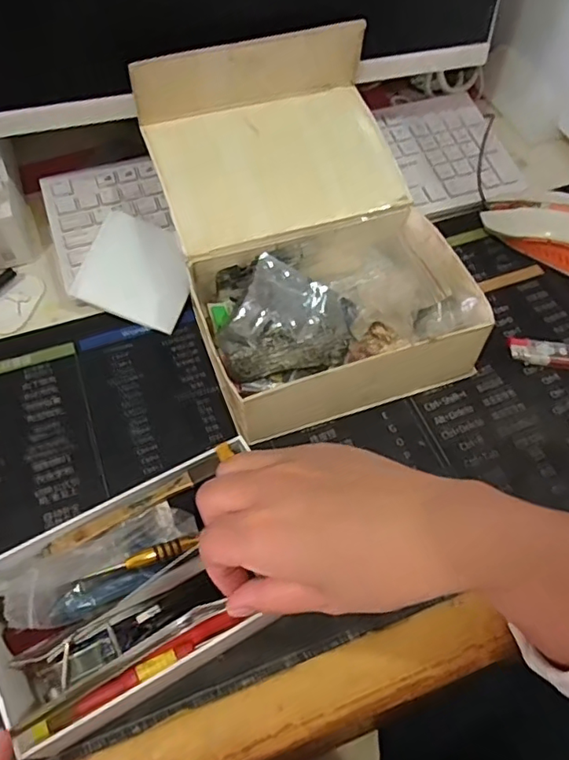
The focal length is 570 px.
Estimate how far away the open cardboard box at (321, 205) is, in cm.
42.3
